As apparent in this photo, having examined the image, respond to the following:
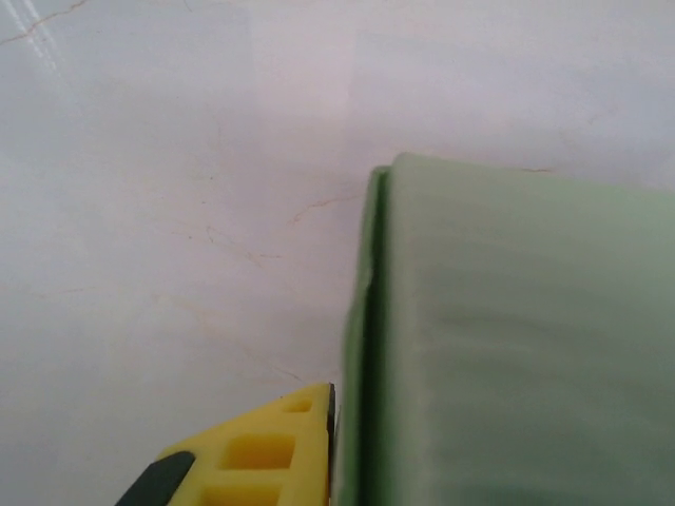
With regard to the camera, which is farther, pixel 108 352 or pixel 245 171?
pixel 245 171

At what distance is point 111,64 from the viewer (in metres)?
0.216

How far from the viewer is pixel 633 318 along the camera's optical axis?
0.164 metres

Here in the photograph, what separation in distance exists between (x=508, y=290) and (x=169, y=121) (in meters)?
0.172

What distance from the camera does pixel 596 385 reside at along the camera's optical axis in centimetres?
14.7

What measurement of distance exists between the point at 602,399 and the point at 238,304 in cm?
13.4

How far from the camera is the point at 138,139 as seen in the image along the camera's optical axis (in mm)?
192

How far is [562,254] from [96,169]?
0.679 ft

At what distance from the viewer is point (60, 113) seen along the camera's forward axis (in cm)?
19.6

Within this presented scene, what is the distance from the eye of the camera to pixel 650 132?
22.2 centimetres

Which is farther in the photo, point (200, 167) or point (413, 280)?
point (200, 167)

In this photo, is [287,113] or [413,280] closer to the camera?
[413,280]

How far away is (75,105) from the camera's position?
199 mm

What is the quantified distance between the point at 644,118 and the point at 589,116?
33 mm

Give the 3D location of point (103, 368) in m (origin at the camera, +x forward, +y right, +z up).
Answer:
(0.140, -0.080, -0.039)

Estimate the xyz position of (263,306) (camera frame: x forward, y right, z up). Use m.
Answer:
(0.155, -0.028, -0.020)

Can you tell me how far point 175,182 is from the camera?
181 mm
